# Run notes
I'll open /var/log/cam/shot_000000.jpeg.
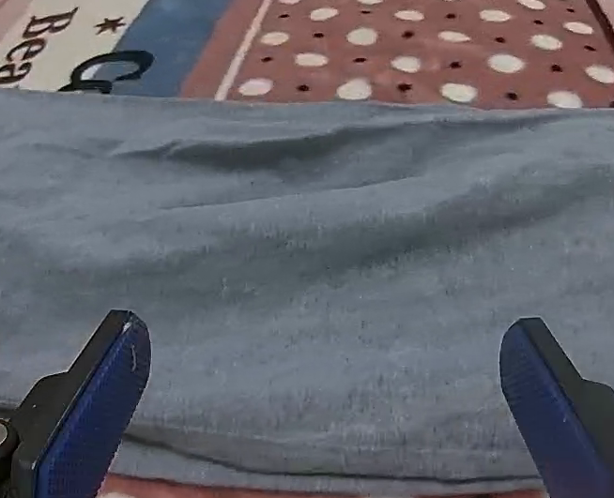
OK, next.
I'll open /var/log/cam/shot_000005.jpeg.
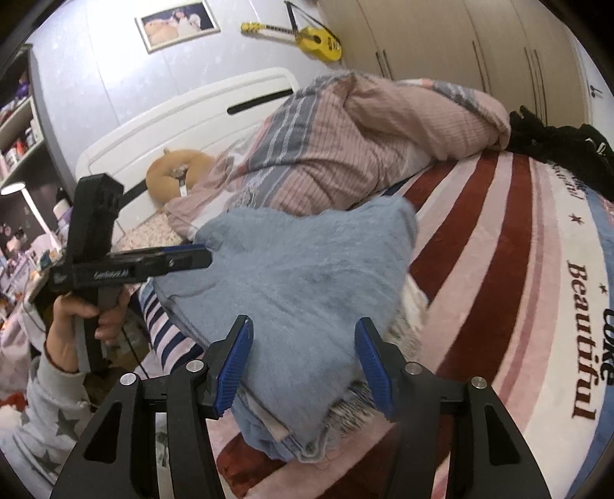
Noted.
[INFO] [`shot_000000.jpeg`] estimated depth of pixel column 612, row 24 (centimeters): 33.9
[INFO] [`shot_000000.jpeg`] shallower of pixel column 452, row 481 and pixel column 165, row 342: pixel column 452, row 481
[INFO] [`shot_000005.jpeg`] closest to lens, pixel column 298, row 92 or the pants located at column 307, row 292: pants located at column 307, row 292
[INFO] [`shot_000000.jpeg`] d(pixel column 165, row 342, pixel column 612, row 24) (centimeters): 34.8
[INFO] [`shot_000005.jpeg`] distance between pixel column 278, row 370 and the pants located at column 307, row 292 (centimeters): 6.0
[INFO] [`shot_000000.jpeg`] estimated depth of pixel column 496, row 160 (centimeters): 23.8
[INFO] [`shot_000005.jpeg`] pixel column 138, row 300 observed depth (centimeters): 68.7
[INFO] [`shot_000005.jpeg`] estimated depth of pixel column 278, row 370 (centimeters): 12.0
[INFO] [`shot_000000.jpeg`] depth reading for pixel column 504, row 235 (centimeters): 22.6
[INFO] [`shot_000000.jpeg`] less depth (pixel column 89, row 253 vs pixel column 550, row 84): pixel column 89, row 253
